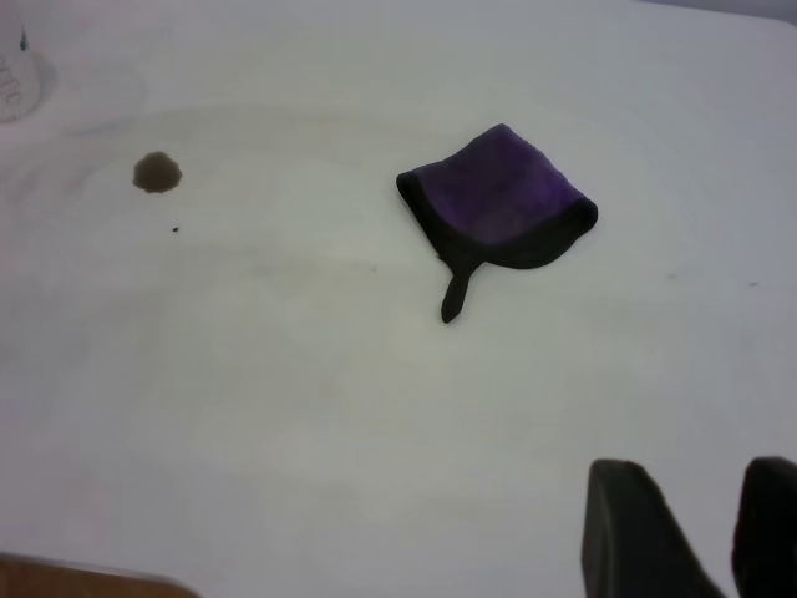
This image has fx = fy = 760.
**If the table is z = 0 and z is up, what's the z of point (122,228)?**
0.0 centimeters

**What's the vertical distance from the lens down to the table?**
46.5 centimeters

